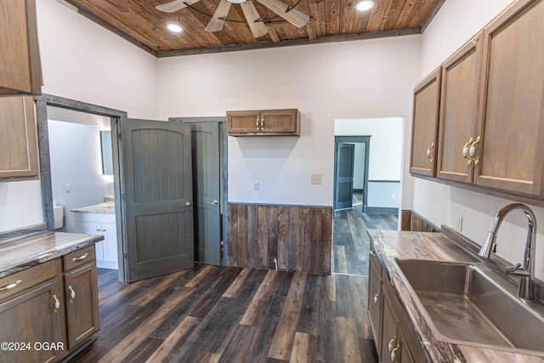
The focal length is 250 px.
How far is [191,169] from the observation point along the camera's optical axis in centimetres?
349

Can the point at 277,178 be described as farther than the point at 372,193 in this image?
No

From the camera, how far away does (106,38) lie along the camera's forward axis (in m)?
2.87

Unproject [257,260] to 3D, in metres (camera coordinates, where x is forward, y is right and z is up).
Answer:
(3.55, -0.20, -1.11)

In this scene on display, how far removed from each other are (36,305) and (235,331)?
4.77ft

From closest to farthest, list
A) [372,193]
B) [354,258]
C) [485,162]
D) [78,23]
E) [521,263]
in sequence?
[485,162]
[521,263]
[78,23]
[354,258]
[372,193]

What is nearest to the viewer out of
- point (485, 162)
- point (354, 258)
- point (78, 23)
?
point (485, 162)

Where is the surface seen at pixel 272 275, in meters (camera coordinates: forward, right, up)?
(3.36, 0.01, -1.25)

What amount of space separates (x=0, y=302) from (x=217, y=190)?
232 cm

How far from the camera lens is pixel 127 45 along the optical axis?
3145mm

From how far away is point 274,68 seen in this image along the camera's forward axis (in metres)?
3.33

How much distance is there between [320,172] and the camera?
331 cm

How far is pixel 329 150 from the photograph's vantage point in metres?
3.26

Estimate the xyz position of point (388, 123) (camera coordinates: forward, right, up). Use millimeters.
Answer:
(7191, 3328, 1646)

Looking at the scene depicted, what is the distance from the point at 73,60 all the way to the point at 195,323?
9.27 feet

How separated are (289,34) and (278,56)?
1.01ft

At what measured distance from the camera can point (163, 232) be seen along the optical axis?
3.36 meters

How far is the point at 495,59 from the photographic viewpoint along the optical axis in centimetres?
106

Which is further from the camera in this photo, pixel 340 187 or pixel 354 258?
pixel 340 187

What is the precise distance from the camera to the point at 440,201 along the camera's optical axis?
2.27 meters

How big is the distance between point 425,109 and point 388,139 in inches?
235

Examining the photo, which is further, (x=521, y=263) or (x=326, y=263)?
(x=326, y=263)

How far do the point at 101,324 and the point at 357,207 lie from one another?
281 inches
